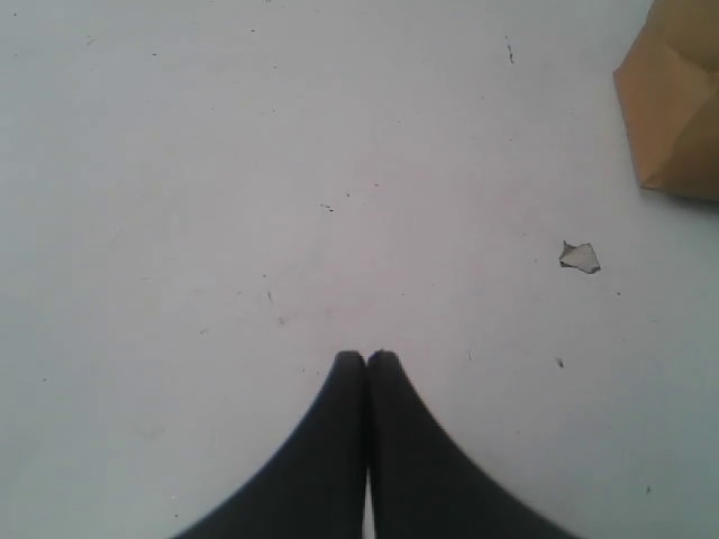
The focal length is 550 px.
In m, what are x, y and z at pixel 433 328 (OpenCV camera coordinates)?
(0.038, 0.042, 0.279)

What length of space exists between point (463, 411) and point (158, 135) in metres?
0.260

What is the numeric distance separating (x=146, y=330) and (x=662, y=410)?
24.2cm

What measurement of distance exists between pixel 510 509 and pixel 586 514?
0.617 ft

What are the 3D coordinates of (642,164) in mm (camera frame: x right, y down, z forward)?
(170, -48, 333)

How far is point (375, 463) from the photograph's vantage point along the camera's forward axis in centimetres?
8.6

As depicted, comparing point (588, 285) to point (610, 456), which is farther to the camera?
point (588, 285)

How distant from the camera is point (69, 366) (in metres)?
0.254

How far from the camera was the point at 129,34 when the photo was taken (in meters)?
0.453

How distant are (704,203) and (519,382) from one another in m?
0.195

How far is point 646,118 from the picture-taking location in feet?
1.095

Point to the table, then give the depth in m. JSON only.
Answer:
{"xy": [226, 168], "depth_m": 0.349}

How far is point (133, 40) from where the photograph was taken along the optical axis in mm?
447

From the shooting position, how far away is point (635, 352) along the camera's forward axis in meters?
0.273

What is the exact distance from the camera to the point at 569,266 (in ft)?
1.019

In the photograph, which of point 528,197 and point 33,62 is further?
point 33,62

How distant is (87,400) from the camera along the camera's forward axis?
243mm

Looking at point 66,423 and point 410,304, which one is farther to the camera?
point 410,304
